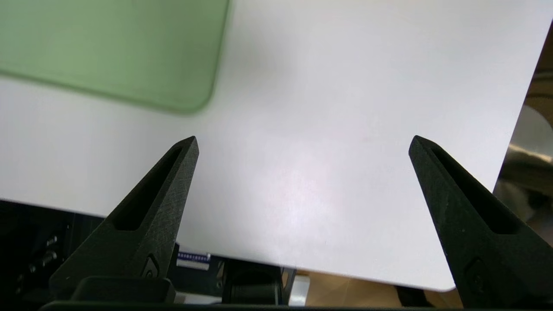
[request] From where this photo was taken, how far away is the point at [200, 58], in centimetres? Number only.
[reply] 32.7
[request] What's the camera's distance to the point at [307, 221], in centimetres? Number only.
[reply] 37.0
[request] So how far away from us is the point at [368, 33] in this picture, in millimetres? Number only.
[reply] 344
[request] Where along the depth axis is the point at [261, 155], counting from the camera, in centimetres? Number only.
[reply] 35.2
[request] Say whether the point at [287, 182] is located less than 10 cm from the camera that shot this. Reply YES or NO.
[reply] NO.
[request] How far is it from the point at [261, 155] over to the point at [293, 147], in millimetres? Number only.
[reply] 42
